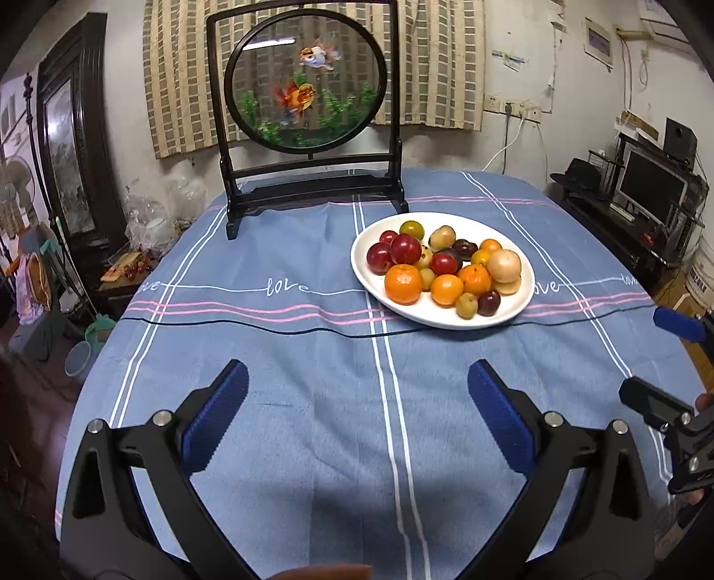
### Camera distance of pixel column 493, row 97?
92.3 cm

### the black-framed round goldfish screen at column 308, row 89 or the blue tablecloth at column 268, row 357 nearer to camera
The blue tablecloth

### distance camera the pale round fruit at column 503, row 264
29.6 cm

